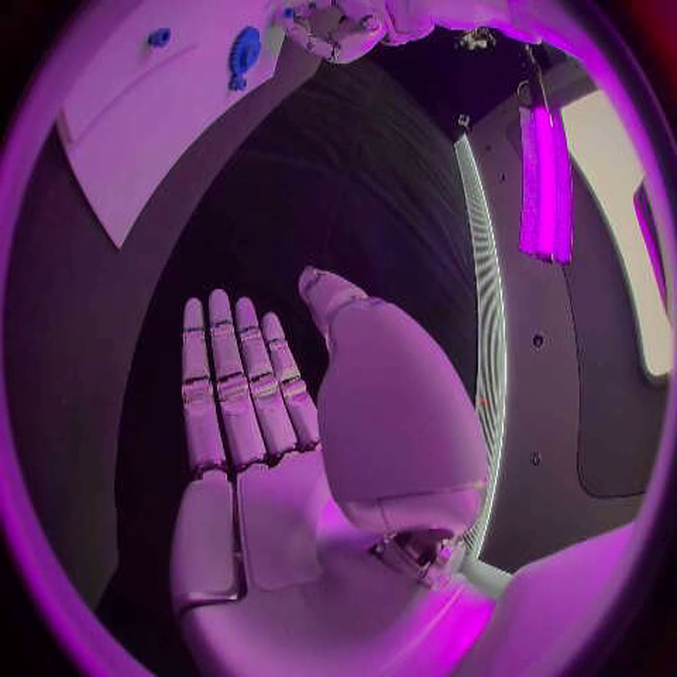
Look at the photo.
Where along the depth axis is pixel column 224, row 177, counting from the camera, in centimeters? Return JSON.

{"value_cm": 26.6}

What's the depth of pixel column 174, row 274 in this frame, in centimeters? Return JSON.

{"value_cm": 22.2}

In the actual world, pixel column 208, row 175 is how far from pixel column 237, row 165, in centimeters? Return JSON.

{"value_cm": 6.4}

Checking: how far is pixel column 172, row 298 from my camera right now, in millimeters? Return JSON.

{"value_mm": 219}

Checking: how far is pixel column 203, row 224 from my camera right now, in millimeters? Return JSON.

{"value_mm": 246}

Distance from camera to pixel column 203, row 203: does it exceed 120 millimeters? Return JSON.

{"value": true}

